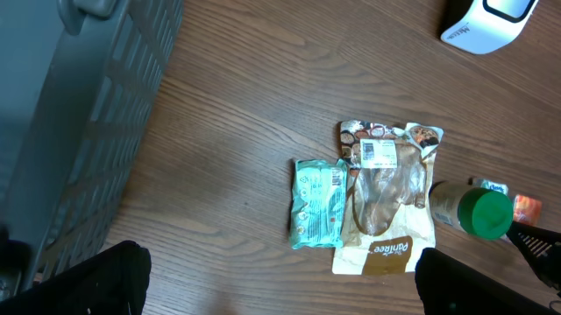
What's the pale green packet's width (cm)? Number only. 6.9
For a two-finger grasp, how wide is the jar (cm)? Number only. 6.0
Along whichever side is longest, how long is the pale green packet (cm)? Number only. 11.6
